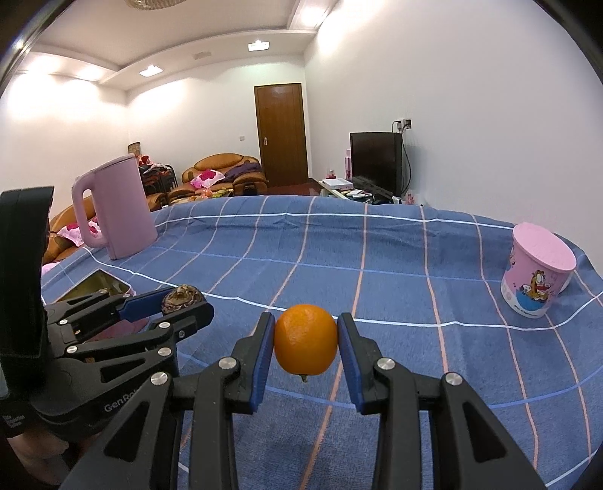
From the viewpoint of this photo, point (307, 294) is 262 mm away.
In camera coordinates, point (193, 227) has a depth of 438 mm.
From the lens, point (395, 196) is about 1455 mm away.
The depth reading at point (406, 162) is 1420 mm.
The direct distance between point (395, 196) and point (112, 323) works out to 1608 mm.
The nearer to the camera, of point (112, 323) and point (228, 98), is point (112, 323).
